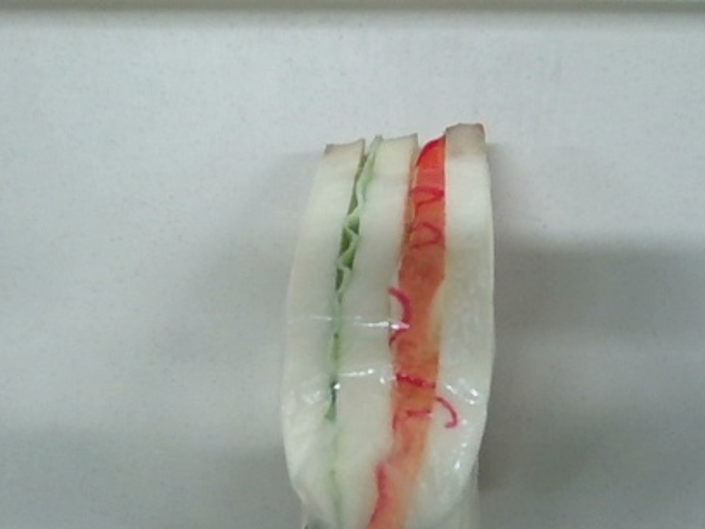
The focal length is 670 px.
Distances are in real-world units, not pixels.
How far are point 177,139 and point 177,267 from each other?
0.135 feet

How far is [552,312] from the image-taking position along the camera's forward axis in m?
0.218

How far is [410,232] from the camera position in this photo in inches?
5.92

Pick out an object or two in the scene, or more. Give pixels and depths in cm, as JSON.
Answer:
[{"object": "sandwich", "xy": [391, 376], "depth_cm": 13.4}, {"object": "cream tray", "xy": [80, 234], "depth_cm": 23.1}]

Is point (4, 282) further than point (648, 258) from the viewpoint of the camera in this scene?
Yes

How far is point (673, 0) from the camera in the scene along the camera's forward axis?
198mm

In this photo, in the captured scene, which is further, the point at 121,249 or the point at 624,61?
the point at 121,249

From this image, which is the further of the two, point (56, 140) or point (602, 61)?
point (56, 140)

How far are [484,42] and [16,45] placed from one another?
5.63 inches

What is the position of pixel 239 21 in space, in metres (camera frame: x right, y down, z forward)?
(-0.034, -0.073, 0.214)

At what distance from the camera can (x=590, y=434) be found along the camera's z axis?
0.224 metres

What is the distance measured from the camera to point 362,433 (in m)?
0.129

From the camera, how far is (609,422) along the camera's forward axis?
0.223m

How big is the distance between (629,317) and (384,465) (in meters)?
0.126

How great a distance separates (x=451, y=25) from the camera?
0.207 metres

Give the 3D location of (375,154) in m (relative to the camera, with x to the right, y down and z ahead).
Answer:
(0.006, -0.027, 0.172)

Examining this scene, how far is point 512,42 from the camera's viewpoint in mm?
205
